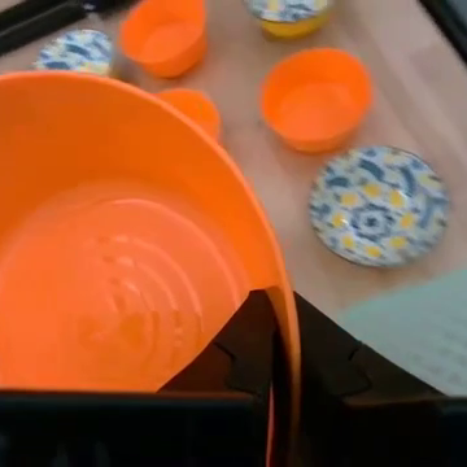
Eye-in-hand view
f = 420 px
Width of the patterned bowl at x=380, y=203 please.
About 12.2 centimeters
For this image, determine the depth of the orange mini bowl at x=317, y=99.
About 50.1 centimeters
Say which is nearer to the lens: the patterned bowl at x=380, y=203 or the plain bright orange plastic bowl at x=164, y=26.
The patterned bowl
